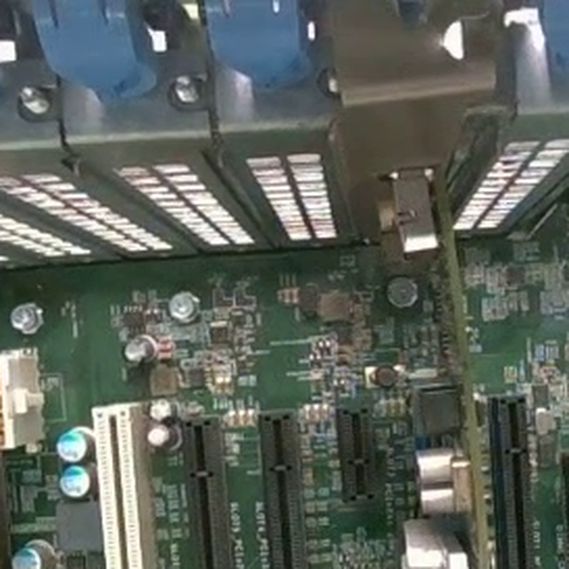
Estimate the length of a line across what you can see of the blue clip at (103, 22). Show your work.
True size ~ 1.2 cm
Edges: (41, 39), (137, 13)
Apparent size = sqrt((137 - 41)**2 + (39 - 13)**2) = 99 px
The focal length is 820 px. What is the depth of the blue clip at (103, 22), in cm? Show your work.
Distance = focal length * true size / apparent size = 820 * 1.2 / 99 = 9.9 cm
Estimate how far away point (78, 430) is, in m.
0.214
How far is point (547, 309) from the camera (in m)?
0.224
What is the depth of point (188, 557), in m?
0.222
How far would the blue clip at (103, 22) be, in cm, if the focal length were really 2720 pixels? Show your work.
Distance = focal length * true size / apparent size = 2720 * 1.2 / 99 = 33.0 cm
